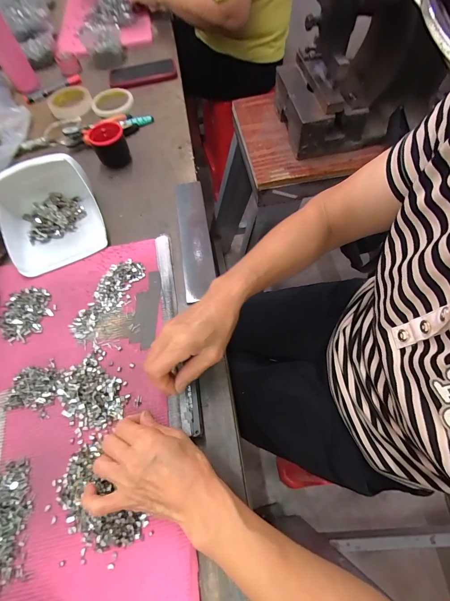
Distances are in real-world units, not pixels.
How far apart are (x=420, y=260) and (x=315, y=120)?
0.40 metres

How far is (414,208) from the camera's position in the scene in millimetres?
276

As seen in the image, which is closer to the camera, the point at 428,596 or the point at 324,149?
the point at 324,149

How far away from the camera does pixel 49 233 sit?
49.2 centimetres

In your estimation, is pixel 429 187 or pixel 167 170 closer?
pixel 429 187

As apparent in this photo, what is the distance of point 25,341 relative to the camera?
411mm

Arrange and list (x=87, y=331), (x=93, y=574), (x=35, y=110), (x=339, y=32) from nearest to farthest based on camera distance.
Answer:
(x=93, y=574), (x=87, y=331), (x=339, y=32), (x=35, y=110)

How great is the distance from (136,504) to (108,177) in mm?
544

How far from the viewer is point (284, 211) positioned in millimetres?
653

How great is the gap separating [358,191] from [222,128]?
3.700ft

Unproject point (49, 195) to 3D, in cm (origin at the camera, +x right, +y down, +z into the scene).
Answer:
(-31.6, -19.0, 51.9)

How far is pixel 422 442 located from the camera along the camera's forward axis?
252 millimetres

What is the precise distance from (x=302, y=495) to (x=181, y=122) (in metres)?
1.08

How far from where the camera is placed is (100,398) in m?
0.36

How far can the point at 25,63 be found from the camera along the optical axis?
0.71 meters

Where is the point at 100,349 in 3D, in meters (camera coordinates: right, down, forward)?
(-0.171, 0.067, 0.395)

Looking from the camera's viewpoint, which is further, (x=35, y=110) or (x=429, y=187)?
(x=35, y=110)

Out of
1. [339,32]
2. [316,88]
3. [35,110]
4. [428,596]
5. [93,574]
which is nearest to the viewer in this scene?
[93,574]

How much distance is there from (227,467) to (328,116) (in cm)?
59.9

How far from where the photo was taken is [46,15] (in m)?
0.79

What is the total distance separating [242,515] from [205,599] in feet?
0.37

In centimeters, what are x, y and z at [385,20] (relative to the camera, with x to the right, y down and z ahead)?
(25.1, -43.6, 44.9)

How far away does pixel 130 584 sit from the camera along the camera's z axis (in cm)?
28.6
